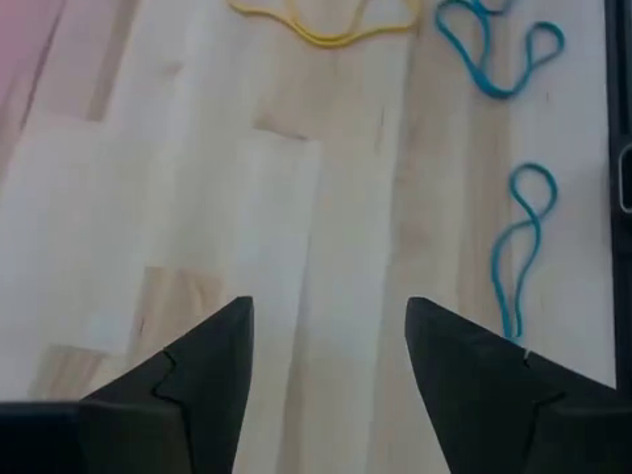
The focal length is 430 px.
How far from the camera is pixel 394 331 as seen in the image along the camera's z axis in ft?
0.81

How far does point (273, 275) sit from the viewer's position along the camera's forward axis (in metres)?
0.24

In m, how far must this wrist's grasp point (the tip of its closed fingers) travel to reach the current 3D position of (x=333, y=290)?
0.14

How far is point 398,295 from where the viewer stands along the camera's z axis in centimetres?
25.3

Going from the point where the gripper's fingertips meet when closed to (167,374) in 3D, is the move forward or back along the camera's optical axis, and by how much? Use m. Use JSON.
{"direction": "back", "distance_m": 0.046}

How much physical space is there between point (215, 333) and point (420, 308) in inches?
1.84

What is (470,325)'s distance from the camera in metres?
0.09

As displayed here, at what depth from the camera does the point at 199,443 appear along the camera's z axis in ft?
0.20

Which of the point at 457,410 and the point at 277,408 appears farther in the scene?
the point at 277,408

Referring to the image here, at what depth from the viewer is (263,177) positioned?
0.26 m

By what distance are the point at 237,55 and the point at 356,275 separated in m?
0.16

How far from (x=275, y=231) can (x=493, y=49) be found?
0.656 ft

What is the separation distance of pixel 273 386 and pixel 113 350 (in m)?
0.09

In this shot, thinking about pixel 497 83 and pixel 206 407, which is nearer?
pixel 206 407

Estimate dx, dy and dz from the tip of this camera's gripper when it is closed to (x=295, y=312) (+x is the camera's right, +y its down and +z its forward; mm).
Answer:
(-16, 23, 133)

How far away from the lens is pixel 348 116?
0.903 ft

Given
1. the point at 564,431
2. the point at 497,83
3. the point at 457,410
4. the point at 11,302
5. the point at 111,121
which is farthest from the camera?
the point at 497,83

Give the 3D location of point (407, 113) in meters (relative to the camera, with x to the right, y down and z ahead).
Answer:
(0.059, -0.080, 0.282)

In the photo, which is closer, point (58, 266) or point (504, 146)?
point (58, 266)

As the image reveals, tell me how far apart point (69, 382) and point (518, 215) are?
0.28m

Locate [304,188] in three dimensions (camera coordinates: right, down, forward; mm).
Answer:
(-7, -29, 260)

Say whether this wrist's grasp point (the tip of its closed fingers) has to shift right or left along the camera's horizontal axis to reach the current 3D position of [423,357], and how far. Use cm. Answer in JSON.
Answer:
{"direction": "right", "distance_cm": 2.0}

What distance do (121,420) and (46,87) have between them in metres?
0.28

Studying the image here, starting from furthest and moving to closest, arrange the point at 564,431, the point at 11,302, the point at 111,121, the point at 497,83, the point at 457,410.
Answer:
the point at 497,83, the point at 111,121, the point at 11,302, the point at 457,410, the point at 564,431

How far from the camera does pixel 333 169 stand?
0.871ft

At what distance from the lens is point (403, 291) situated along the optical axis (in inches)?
10.00

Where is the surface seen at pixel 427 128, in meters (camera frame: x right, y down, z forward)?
(0.072, -0.070, 0.281)
